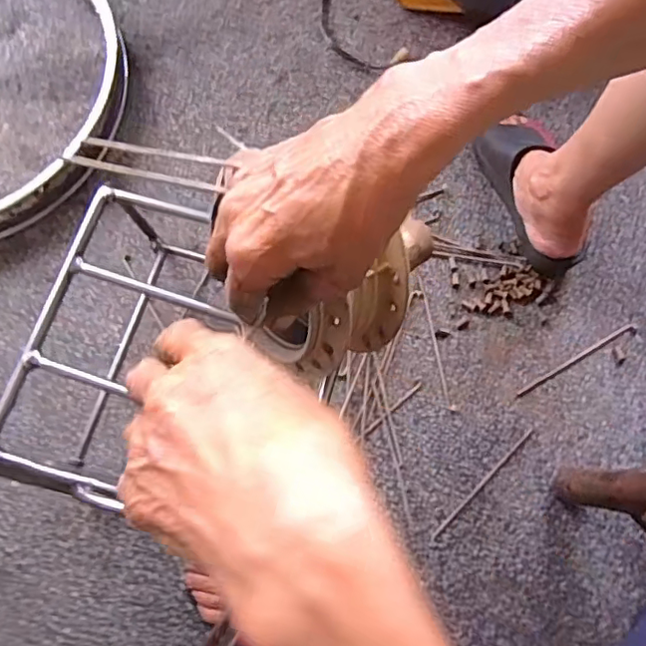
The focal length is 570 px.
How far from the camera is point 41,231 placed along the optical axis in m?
0.711

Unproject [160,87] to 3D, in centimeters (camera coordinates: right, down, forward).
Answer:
(-21.8, -31.5, 76.6)

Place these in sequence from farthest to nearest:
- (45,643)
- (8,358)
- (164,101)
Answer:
(164,101), (8,358), (45,643)

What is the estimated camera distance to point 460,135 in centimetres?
22.8

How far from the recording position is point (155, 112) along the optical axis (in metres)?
0.755

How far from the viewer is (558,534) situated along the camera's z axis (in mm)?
633

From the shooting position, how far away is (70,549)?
60.9cm

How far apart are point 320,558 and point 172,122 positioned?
709mm

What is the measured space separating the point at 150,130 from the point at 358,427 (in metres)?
0.466

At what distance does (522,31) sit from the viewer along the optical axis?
8.95 inches

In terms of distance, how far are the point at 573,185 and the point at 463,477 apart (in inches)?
13.00

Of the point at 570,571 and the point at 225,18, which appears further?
the point at 225,18

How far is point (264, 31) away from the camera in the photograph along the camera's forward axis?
792mm

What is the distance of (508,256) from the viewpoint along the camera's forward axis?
704 mm

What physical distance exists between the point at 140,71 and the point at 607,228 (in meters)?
0.650

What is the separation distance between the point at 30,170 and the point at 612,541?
824 millimetres

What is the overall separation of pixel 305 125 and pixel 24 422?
1.640 feet

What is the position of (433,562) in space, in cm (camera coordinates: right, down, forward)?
(11.8, 25.7, 61.5)

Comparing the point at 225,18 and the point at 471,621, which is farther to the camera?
the point at 225,18

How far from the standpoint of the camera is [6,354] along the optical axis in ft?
2.178

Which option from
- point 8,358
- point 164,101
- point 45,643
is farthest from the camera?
point 164,101

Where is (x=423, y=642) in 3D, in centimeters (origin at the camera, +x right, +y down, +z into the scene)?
(2.6, 8.4, 15.1)

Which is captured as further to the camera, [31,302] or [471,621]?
[31,302]
